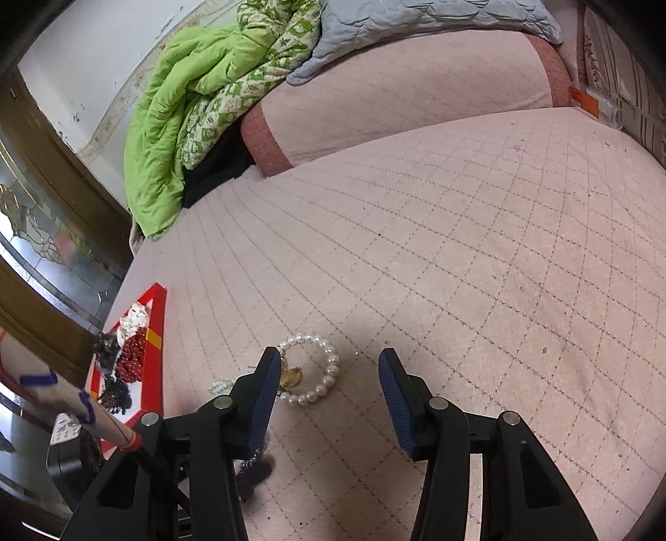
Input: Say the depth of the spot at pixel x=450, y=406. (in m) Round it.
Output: About 0.07 meters.
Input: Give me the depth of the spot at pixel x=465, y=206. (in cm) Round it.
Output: About 24 centimeters.
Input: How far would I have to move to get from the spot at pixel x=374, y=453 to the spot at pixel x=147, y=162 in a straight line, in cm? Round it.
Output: About 79 centimeters.
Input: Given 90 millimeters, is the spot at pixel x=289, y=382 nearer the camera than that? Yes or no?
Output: No.
